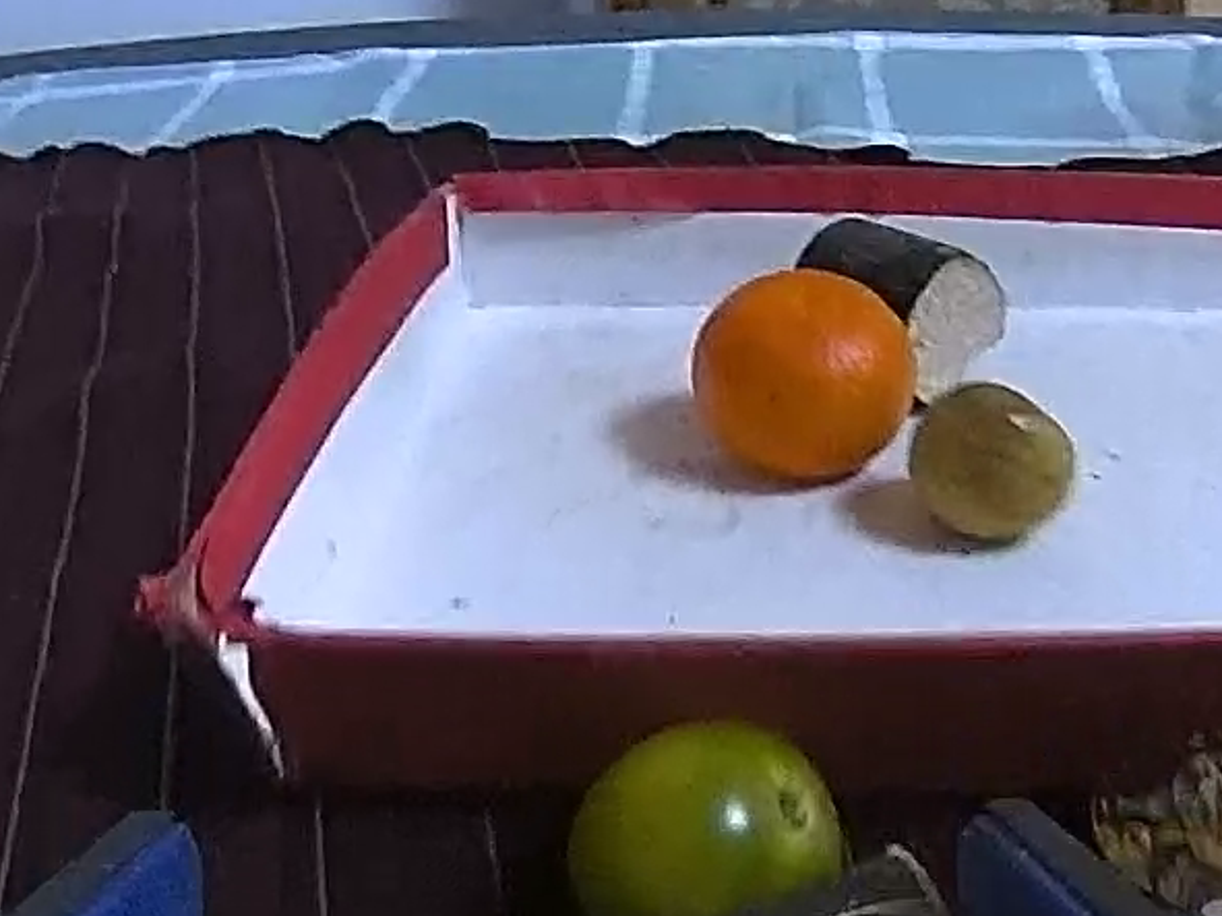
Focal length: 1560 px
Was the camera aimed too far left to have the small fruit near <799, 364> centred?
Yes
Dragging both straight at the camera, does the small fruit near <799, 364> reach it before the green fruit near <706, 821>?
No
